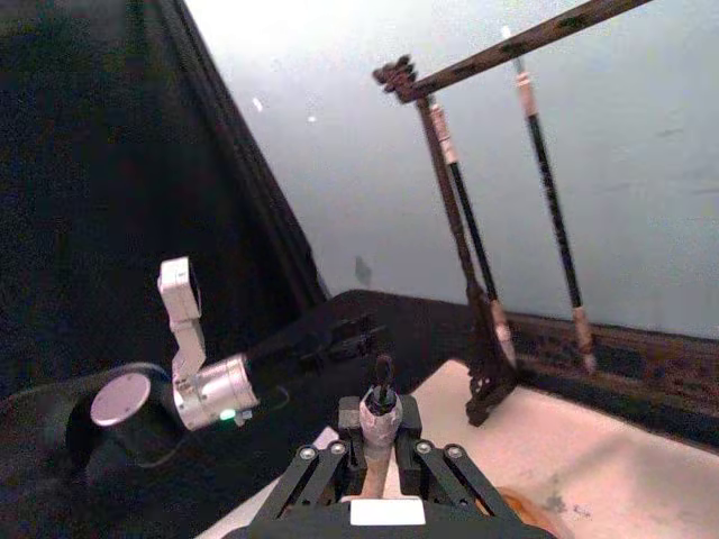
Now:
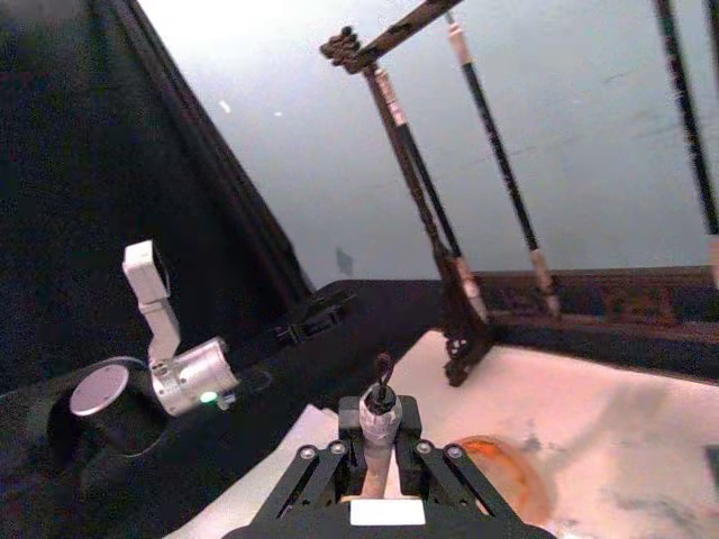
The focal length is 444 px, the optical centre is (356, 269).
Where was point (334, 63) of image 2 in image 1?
[386, 90]
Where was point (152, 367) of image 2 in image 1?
[175, 382]
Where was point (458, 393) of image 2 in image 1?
[478, 434]
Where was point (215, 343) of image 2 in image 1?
[238, 360]
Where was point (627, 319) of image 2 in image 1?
[669, 388]
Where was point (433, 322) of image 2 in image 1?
[454, 351]
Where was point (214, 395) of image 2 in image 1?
[232, 413]
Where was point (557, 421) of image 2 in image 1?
[583, 481]
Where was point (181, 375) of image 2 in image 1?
[203, 391]
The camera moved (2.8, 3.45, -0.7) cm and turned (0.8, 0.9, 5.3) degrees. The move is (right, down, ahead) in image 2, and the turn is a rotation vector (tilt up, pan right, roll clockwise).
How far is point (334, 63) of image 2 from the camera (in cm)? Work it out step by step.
Same point in image 1: (386, 90)
Lens distortion: small
Without the rotation = (386, 90) rotated by (-0.8, -0.9, -5.3) degrees = (363, 96)
Shift in y = 96 - 63 = 33 px
Pixels from centre = 96 - 269 = -173 px
Depth = (focal length * move down - pixels from centre * move ahead) / shift = (444 * 3.45 - (-173) * (-0.7)) / 33 = (1531.8 - 121.1) / 33 = 1410.7 / 33 = 42.7 cm
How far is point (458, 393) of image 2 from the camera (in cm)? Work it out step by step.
Same point in image 1: (478, 434)
Lens distortion: small
Without the rotation = (478, 434) rotated by (-0.8, -0.9, -5.3) degrees = (486, 429)
Shift in y = 429 - 393 = 36 px
Pixels from centre = 429 - 269 = 160 px
Depth = (focal length * move down - pixels from centre * move ahead) / shift = (444 * 3.45 - 160 * (-0.7)) / 36 = (1531.8 - (-112)) / 36 = 1643.8 / 36 = 45.7 cm
